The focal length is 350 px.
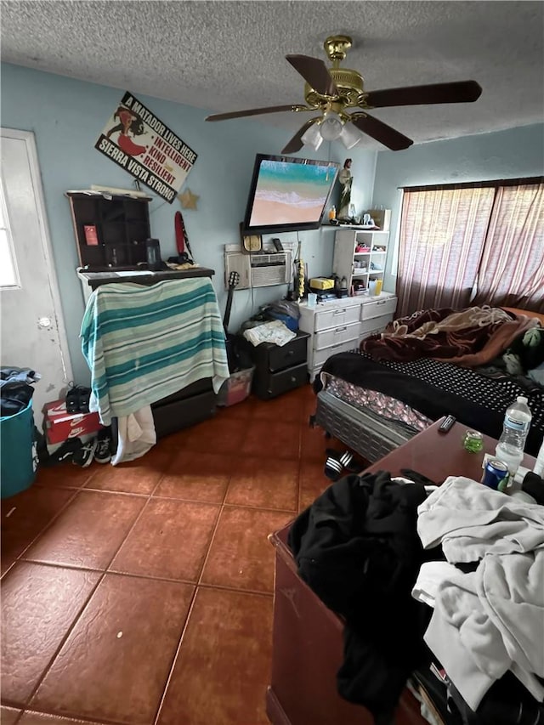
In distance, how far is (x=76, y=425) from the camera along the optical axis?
228cm

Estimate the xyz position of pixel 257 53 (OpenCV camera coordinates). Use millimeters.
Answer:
(-66, -1462, 1644)

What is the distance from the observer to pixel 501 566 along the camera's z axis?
60 centimetres

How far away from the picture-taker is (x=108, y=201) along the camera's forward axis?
2219mm

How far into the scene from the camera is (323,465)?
2.33 meters

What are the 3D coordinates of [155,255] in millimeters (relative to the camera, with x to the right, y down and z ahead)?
(-795, -729, 2359)

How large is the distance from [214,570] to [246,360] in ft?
5.76

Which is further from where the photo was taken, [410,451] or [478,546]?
[410,451]

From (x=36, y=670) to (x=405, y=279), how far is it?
13.2 feet

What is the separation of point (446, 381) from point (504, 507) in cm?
149

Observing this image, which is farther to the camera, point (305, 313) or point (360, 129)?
point (305, 313)

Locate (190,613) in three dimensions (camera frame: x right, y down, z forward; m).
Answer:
(-0.34, 1.04, 1.44)

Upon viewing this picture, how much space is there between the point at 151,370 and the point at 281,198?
1812 mm

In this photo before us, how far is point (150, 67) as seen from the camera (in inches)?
72.4

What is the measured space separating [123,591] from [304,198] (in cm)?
307

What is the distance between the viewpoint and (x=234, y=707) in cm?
117

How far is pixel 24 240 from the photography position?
6.72 feet

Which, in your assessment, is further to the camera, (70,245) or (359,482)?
(70,245)

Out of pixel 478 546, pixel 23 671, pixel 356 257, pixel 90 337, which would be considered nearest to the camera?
pixel 478 546

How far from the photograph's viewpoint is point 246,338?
3.04 m

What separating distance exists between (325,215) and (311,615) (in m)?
3.44

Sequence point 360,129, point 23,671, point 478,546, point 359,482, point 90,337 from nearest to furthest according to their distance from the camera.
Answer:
point 478,546, point 359,482, point 23,671, point 360,129, point 90,337

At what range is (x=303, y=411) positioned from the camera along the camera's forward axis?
2957 mm
